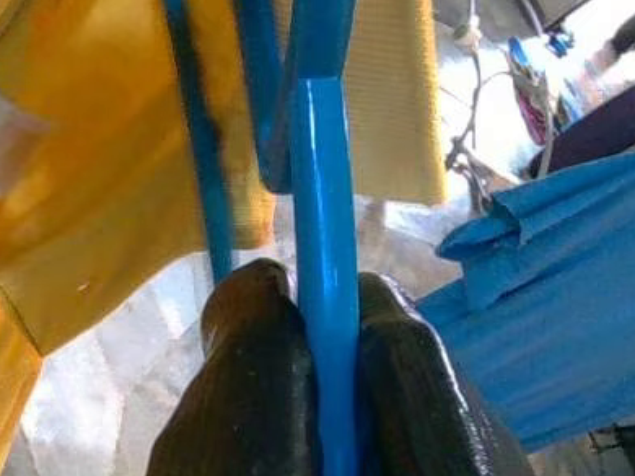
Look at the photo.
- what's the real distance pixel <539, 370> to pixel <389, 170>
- Approx. 74.0cm.
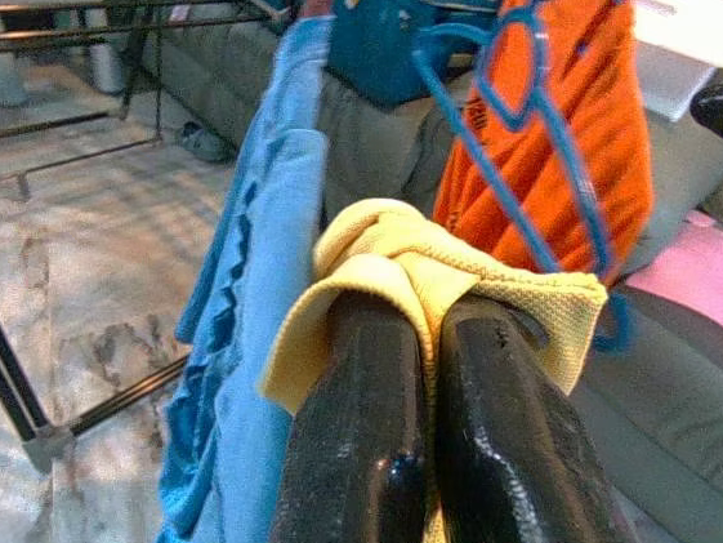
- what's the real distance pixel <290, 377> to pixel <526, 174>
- Approx. 53.5cm.
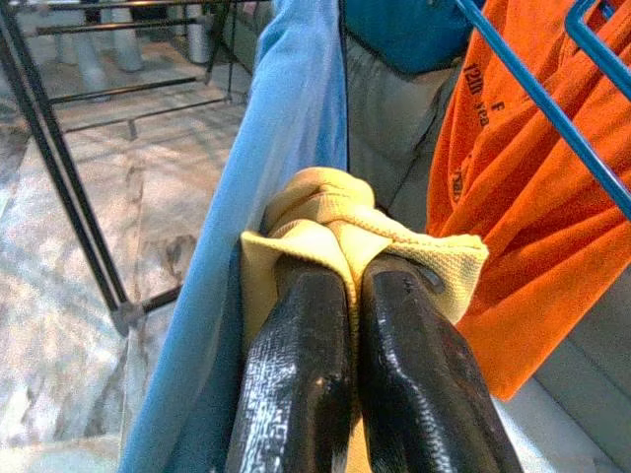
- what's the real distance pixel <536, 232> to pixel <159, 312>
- Approx. 71.9cm.
